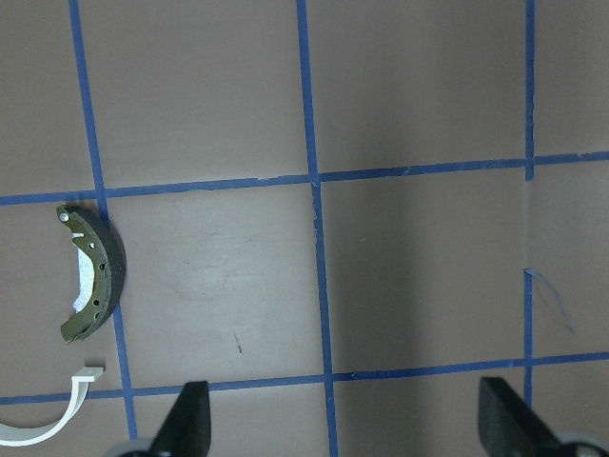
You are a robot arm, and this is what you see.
How far does the camera sit from the point at [66, 213] (inches)? Return JSON. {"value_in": 18.8}
Find the distance between the point at [560, 260] and the camera. Use inches. Return JSON. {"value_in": 20.5}
Between the point at [526, 27] and the point at [543, 381], which is at greater depth? Return JSON. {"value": "point at [543, 381]"}
How far is the point at [273, 51] from me, looking through this camera (inches)? Return JSON. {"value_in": 18.5}
